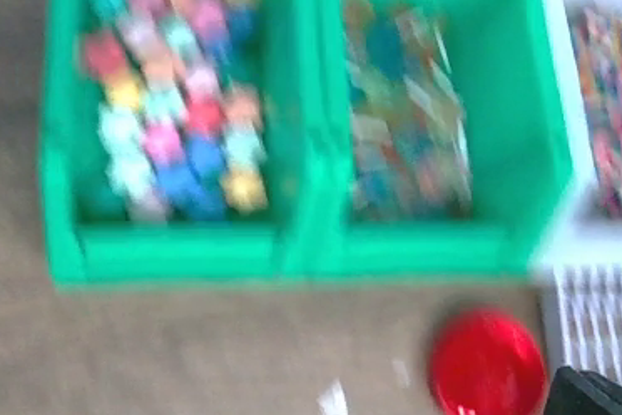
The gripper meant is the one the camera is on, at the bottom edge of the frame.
1. Does the small white scrap seen at (330,402) appear on the right-hand side relative to the gripper? Answer yes or no.
yes
2. how far is the small white scrap seen at (330,402) in front of gripper along the direction its pointing
Measure in centimetres.
18.6 centimeters
